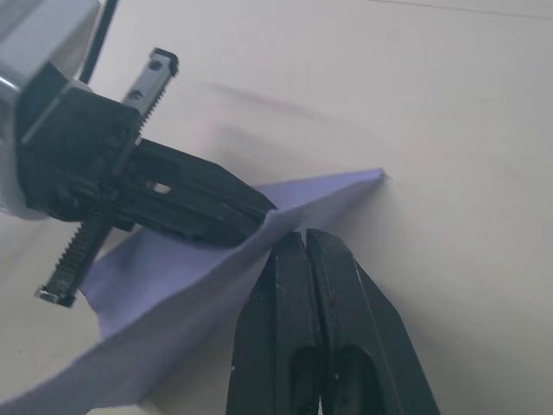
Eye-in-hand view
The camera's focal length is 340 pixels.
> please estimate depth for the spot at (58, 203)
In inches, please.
The camera is 4.8in from the spot at (58, 203).
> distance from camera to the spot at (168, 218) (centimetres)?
Approximately 12.2cm.
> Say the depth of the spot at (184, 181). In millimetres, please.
The depth is 126mm.
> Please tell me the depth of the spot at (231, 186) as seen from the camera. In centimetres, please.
The depth is 12.6cm.
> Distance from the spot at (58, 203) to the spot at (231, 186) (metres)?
It's about 0.062m.
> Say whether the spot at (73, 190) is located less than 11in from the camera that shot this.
Yes.
